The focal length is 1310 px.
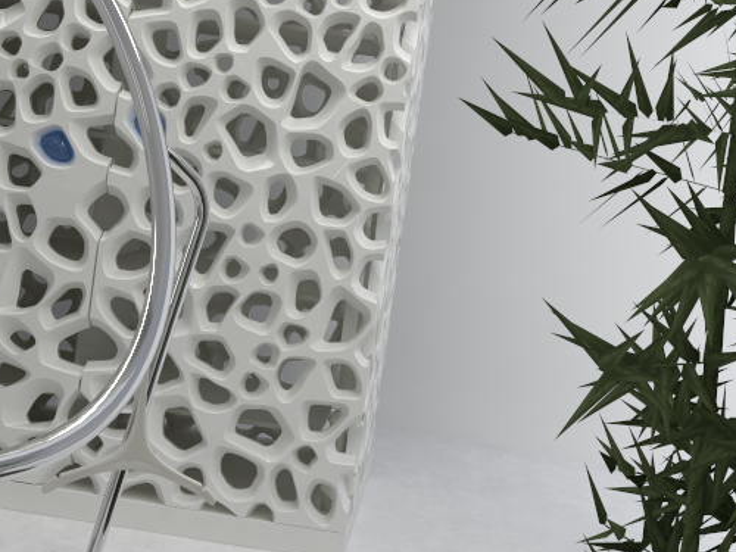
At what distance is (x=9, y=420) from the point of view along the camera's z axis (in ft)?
15.3

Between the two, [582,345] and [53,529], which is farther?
[53,529]

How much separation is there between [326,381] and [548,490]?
1.87 meters

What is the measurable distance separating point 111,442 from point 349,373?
88cm

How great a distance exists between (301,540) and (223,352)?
1340mm

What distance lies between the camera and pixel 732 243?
167 centimetres

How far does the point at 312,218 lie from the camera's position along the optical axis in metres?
4.52

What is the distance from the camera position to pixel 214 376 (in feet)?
15.1

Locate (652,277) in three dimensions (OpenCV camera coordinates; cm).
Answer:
(146, 1, 669)

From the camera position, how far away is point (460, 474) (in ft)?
20.1

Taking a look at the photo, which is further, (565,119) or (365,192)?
(565,119)

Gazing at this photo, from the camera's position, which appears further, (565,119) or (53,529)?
(565,119)

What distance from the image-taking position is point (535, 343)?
6772 millimetres

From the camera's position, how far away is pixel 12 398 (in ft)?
15.3

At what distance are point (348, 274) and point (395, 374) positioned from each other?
2.38 metres

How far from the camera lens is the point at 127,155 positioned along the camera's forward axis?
5.13 meters

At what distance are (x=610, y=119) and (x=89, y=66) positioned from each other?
10.0ft

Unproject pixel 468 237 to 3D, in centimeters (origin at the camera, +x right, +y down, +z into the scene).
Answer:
(52, -20, 675)

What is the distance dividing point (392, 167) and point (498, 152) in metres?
2.26

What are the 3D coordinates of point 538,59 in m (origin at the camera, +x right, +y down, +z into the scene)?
(0.87, -1.11, 6.64)

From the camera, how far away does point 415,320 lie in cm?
681

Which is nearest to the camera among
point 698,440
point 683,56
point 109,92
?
point 698,440

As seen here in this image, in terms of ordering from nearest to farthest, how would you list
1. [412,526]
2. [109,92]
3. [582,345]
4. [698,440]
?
1. [582,345]
2. [698,440]
3. [109,92]
4. [412,526]
